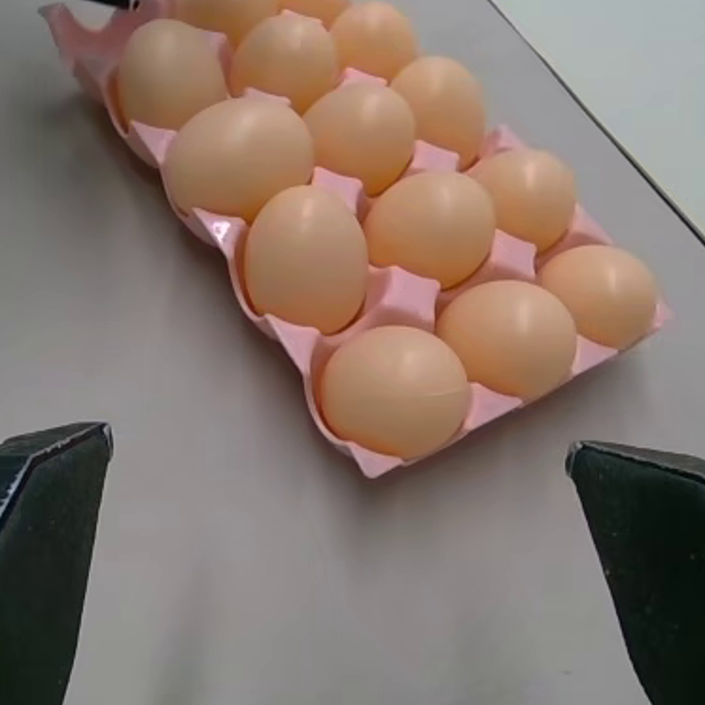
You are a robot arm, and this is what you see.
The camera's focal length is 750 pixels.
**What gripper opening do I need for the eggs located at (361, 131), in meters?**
approximately 0.04 meters

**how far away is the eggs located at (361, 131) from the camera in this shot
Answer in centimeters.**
approximately 25 centimeters

